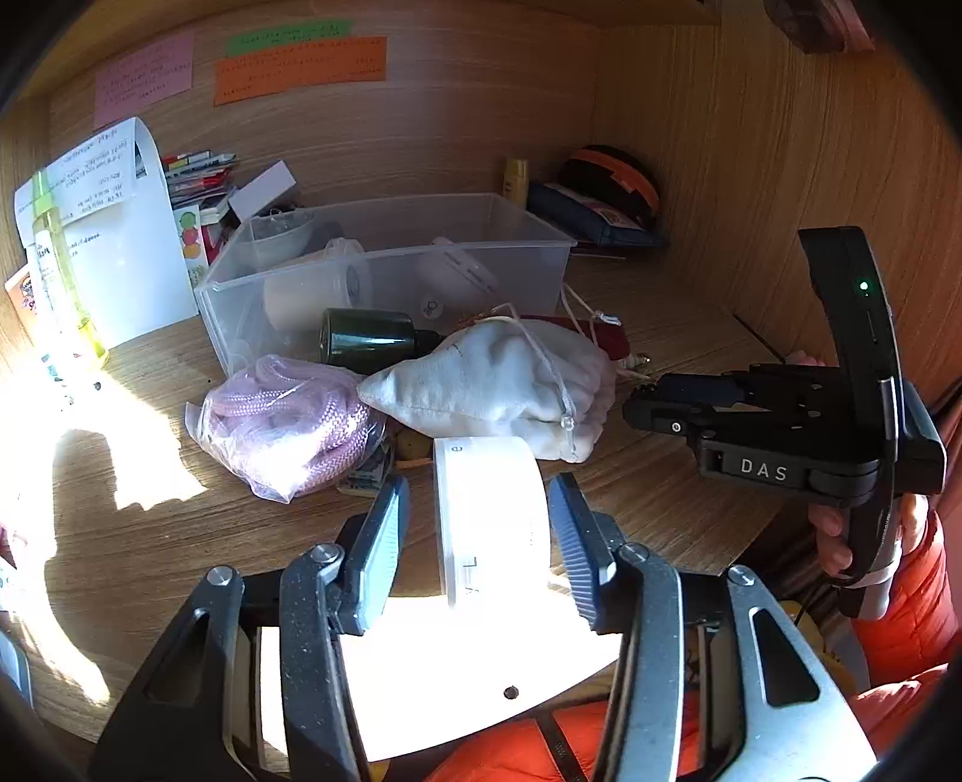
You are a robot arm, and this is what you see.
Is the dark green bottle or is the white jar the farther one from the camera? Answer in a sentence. The dark green bottle, it's more distant.
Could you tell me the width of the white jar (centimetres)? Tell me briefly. Roughly 3.4 cm.
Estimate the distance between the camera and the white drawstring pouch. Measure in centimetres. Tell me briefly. Depth: 15.5 cm.
